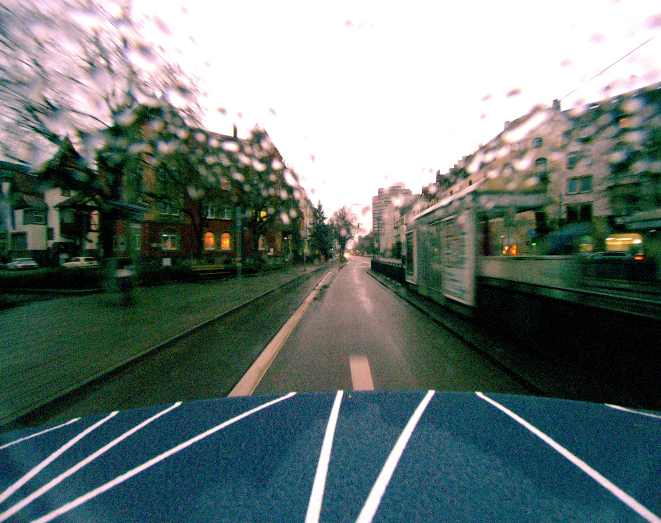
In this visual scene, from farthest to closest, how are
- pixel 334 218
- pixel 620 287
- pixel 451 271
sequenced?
pixel 334 218 → pixel 620 287 → pixel 451 271

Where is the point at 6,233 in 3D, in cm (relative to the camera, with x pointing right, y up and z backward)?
(-5103, 444, -4462)

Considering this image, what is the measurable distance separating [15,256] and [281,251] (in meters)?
41.0

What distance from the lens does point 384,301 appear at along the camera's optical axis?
9322mm

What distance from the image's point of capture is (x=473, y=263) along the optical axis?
4982 millimetres

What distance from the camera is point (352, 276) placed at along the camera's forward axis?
20.1 m

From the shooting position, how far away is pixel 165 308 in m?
8.11

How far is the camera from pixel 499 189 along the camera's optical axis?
4.95 m

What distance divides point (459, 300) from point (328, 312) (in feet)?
11.7

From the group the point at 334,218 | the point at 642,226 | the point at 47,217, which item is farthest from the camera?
the point at 334,218

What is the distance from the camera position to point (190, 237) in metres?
33.2

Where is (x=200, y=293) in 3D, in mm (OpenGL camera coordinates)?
(-5266, -1281, -11199)

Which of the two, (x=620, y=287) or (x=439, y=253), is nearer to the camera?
(x=439, y=253)

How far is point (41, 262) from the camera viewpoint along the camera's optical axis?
4185 centimetres

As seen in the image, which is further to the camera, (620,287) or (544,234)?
(544,234)

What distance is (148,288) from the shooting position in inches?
464

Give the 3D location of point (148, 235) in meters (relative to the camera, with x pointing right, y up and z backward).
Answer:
(-19.80, 2.87, -30.19)

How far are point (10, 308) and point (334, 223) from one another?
6794 centimetres

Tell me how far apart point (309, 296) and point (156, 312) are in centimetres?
514

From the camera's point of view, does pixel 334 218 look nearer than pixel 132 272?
No

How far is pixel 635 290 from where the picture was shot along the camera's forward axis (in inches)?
371

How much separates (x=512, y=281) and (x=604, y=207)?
40742mm

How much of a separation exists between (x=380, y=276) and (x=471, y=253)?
12.7 m
